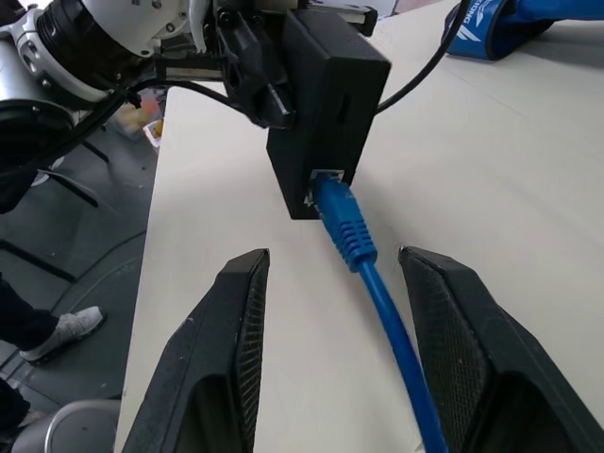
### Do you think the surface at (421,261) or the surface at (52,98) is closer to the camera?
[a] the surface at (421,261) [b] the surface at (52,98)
a

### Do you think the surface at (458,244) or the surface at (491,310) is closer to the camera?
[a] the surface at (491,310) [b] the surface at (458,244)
a

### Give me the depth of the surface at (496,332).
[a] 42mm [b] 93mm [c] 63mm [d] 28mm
c

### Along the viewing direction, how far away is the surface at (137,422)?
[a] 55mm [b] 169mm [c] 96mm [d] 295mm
a

